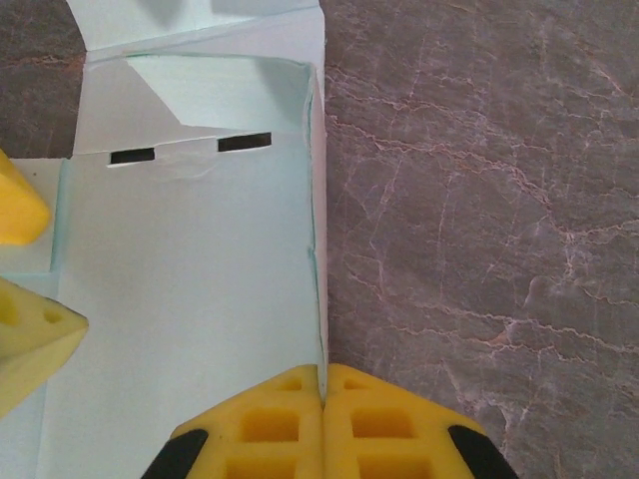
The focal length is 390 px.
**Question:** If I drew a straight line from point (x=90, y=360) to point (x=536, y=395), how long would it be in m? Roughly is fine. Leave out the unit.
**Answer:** 0.16

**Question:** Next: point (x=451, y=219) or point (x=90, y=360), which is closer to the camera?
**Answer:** point (x=90, y=360)

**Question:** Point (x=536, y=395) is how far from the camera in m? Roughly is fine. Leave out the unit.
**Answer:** 0.15

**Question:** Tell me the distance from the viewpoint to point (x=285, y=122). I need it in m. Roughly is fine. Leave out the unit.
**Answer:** 0.14

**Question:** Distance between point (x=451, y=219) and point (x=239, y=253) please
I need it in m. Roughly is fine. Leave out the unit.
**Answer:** 0.08

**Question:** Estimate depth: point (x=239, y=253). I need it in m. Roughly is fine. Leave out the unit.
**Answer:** 0.14

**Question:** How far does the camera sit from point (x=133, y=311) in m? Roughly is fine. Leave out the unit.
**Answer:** 0.13

